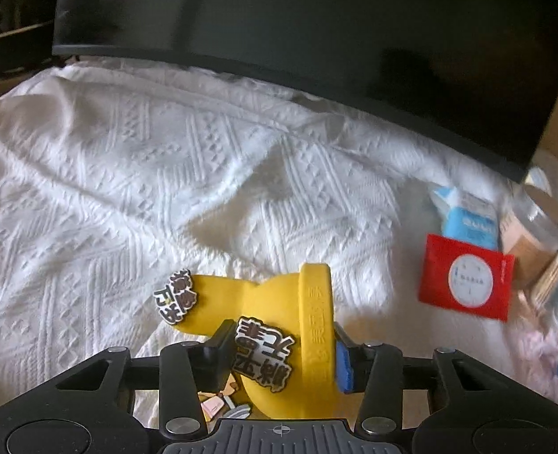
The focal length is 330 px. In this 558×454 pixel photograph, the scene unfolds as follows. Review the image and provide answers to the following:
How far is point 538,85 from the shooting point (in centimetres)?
25.5

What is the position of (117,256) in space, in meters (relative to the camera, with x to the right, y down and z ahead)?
(-0.122, 0.021, 0.230)

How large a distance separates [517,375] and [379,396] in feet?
0.819

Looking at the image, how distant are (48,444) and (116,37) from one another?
1.672 ft

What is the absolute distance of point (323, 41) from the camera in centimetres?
32.6

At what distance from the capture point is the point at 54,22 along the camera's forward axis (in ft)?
1.260

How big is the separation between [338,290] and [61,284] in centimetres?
20.5

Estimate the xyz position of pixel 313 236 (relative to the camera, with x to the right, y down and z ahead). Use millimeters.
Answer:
(27, 7, 252)

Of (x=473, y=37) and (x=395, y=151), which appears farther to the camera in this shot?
(x=395, y=151)

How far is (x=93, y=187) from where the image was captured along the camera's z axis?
0.265 meters

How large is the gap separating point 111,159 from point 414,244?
0.964ft

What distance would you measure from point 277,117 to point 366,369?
1.099 ft

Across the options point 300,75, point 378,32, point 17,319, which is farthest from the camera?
point 300,75

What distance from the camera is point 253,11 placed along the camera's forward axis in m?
0.326

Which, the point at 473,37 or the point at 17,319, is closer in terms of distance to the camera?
the point at 17,319

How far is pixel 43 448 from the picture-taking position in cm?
4.1

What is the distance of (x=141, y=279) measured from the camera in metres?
0.220

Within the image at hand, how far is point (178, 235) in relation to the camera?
0.239 metres

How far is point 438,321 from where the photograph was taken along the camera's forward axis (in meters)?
0.247

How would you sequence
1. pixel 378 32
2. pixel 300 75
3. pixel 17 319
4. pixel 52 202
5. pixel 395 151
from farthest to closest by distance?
pixel 395 151, pixel 300 75, pixel 378 32, pixel 52 202, pixel 17 319

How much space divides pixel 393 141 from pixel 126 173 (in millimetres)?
322

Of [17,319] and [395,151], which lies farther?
[395,151]

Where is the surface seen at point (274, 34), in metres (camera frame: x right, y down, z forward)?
(-0.005, -0.222, 0.337)
